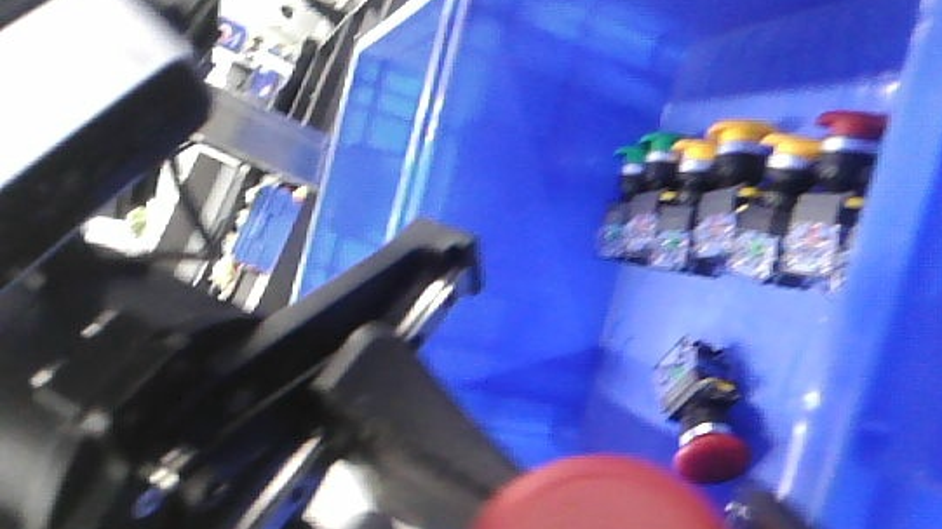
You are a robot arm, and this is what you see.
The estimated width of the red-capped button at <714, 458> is 3.9 centimetres.
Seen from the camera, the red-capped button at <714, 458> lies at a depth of 44.6 centimetres.
